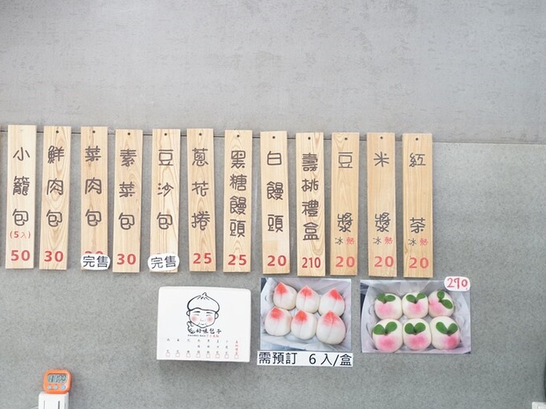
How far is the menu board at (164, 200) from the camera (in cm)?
265.8
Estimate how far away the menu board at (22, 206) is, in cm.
278.0
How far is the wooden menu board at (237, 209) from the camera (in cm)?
266.0
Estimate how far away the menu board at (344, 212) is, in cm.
278.0
